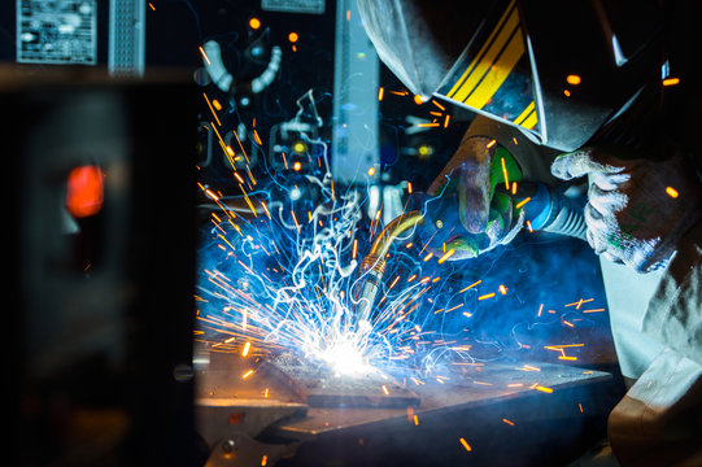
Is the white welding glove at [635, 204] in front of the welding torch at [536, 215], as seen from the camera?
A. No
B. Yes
B.
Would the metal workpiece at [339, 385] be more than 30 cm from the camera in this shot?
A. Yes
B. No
A.
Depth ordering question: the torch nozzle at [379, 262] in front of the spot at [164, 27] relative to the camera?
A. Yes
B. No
A.
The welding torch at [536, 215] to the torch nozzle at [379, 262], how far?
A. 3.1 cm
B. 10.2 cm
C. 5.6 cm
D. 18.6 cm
D.
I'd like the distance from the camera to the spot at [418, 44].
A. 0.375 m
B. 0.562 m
B.
